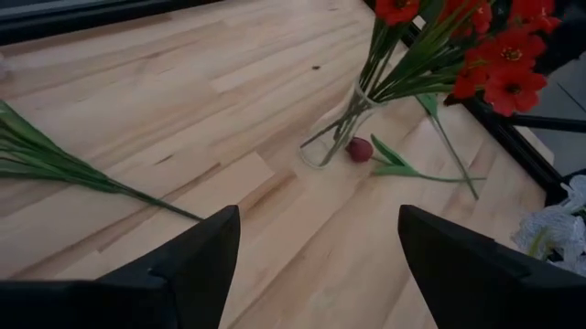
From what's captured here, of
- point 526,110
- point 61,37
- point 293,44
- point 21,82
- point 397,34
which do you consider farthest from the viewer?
point 293,44

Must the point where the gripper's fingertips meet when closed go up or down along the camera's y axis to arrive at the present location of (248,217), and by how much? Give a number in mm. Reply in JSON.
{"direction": "down", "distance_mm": 41}

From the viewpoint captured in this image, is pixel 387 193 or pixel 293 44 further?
pixel 293 44

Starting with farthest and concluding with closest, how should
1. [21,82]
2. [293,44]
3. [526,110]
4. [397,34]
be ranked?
[293,44] > [21,82] > [397,34] > [526,110]

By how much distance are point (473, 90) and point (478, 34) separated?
0.060m

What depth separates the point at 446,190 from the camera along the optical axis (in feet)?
1.780

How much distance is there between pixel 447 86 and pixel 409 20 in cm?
8.1

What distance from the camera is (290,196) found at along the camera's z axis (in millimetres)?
394

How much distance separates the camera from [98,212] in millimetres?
292

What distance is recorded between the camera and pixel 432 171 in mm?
549

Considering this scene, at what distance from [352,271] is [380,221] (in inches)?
3.76

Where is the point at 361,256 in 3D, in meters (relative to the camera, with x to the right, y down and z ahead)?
(0.090, 0.121, 0.401)

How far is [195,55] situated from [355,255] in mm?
363

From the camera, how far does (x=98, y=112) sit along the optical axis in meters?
0.333

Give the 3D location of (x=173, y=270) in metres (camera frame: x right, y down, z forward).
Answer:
(-0.025, 0.021, 0.061)

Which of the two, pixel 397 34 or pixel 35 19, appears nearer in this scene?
pixel 397 34

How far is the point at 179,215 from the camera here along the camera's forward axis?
32.3 cm

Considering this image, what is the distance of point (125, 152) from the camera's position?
0.328m

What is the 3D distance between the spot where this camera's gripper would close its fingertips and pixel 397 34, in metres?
0.218

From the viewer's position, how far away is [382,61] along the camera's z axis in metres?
0.308

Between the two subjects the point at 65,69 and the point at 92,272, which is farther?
the point at 65,69

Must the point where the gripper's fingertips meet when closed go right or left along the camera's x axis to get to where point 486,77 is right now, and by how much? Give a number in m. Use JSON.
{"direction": "right", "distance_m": 0.130}

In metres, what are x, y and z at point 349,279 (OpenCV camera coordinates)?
(0.070, 0.144, 0.379)

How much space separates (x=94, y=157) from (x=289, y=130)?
0.248m

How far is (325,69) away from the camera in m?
0.543

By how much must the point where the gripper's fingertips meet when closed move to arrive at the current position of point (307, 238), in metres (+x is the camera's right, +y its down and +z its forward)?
(0.005, 0.072, 0.268)

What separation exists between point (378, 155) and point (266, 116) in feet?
0.665
